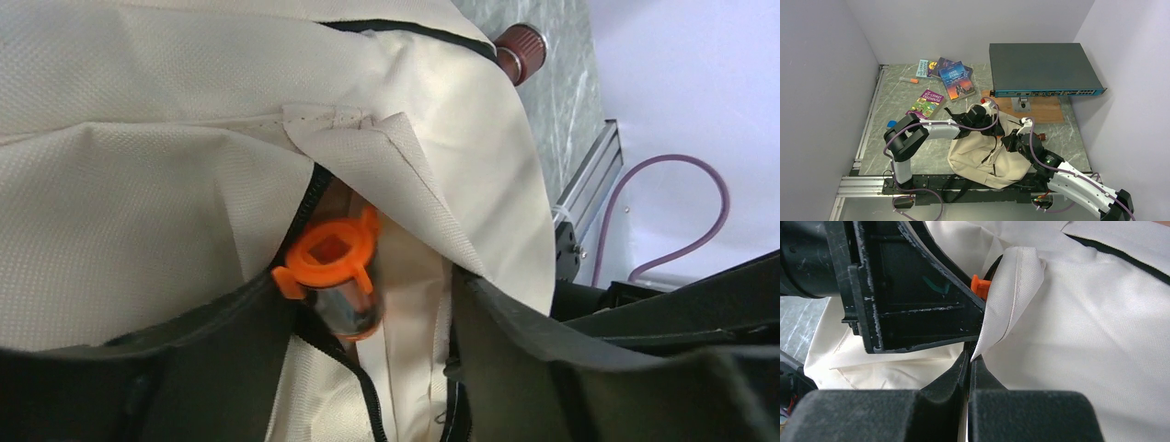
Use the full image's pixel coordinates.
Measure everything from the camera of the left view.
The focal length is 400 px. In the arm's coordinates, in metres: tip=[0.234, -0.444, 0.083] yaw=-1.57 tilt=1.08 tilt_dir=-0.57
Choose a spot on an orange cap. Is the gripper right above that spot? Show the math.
Orange cap: pixel (333, 267)
Going straight down, the gripper lands at: (372, 269)
Gap right in the picture ≈ -0.029 m
Gap up in the picture ≈ 0.005 m
Picture right, in the arm's axes = (cos(yaw), sin(yaw)) = (cos(-1.57), sin(-1.57)) = (0.001, -1.000)
Picture up, in the arm's axes = (-sin(yaw), cos(yaw)) = (1.000, 0.001)
Move = gap right * picture right + gap up * picture up = -0.029 * (0.001, -1.000) + 0.005 * (1.000, 0.001) = (0.005, 0.029) m
Goal = tip + move = (0.234, -0.444) + (0.005, 0.029) = (0.239, -0.415) m
Length of the move = sqrt(0.005^2 + 0.029^2) = 0.029 m
Lined up (within 0.02 m)? 0.029 >= 0.02, so no
